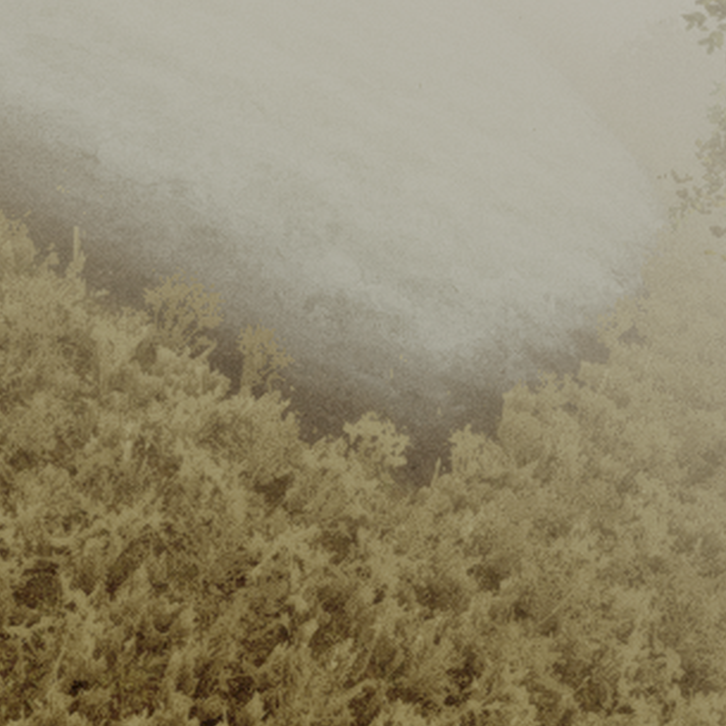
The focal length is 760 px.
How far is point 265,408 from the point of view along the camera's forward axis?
20.9 feet

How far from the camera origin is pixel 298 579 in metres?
5.42

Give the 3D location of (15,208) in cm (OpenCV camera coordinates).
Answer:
(-361, -167, 813)

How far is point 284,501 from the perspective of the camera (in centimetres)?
575

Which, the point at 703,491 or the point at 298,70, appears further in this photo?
the point at 298,70

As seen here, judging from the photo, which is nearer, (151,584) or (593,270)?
(151,584)

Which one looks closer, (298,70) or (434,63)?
(298,70)

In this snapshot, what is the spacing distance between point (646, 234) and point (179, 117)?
10511 mm

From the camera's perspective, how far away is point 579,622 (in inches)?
238

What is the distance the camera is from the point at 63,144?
382 inches

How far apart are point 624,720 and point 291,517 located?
277 cm

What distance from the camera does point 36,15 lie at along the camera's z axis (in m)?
13.1

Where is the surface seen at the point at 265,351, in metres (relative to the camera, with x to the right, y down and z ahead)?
(-0.90, -0.16, 7.34)

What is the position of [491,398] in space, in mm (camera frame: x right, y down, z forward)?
(1506, 362, 8768)

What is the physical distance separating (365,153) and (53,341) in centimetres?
938

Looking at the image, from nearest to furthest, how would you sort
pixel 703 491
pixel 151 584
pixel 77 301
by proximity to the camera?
pixel 151 584, pixel 77 301, pixel 703 491

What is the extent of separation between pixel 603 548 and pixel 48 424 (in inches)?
183

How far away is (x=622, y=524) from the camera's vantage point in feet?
24.9

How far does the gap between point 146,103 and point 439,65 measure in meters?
15.3

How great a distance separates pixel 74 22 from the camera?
1366cm

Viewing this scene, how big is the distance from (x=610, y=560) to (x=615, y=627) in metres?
1.04

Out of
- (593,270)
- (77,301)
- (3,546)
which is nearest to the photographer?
(3,546)

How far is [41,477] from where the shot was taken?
541 centimetres
